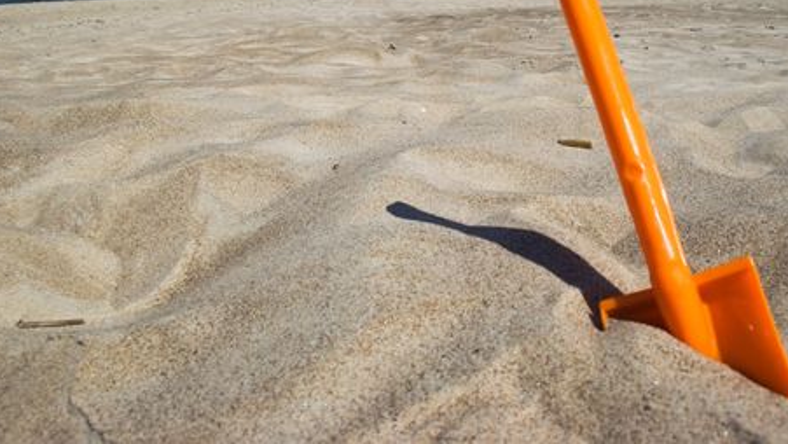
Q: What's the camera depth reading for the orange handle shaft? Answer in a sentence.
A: Relative to the camera, the orange handle shaft sits at a depth of 58.3 centimetres.
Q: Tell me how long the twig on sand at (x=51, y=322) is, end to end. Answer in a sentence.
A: The longest side of the twig on sand at (x=51, y=322) is approximately 4.8 centimetres.
